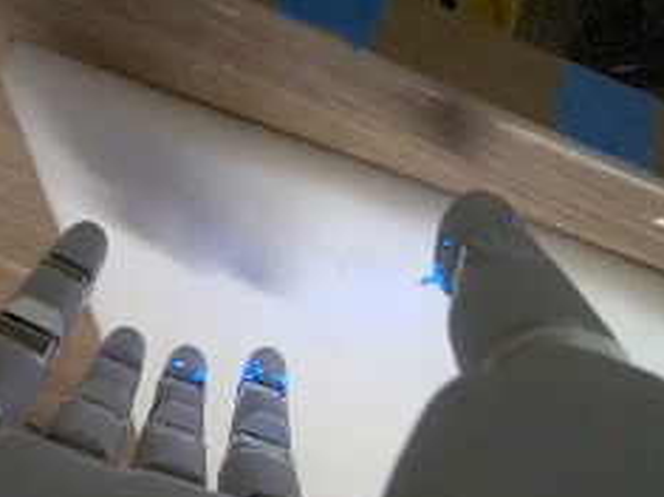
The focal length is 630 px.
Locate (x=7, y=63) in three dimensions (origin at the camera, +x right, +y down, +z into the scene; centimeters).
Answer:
(-9.3, -4.9, 17.2)

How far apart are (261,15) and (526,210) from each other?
0.267 ft

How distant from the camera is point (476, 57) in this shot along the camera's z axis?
6.10 inches

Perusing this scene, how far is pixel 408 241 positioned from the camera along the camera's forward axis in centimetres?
18.3

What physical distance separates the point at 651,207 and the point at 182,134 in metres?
0.12

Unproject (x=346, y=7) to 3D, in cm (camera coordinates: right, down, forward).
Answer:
(0.2, -4.9, 15.0)

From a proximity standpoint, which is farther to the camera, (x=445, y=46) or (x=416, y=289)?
(x=416, y=289)

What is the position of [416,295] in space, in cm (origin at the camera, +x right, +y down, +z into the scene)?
(2.5, 1.4, 20.4)

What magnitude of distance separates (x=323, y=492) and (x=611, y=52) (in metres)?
0.88

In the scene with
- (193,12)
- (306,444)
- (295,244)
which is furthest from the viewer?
(306,444)

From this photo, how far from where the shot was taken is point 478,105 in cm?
15.4

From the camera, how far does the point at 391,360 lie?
24.5cm

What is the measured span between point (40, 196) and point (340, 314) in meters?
0.13

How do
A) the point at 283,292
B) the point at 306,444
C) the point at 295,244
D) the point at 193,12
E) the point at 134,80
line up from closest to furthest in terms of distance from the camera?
the point at 193,12
the point at 134,80
the point at 295,244
the point at 283,292
the point at 306,444

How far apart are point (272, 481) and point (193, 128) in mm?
94

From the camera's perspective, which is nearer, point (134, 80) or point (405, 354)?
point (134, 80)

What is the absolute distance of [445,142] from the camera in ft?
0.54

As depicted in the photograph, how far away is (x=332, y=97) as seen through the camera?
0.16 metres

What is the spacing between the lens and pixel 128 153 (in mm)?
185

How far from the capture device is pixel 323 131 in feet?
0.56

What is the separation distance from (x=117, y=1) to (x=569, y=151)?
0.11 meters

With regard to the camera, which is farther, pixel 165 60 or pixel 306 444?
pixel 306 444

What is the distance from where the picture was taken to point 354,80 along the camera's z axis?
0.511ft
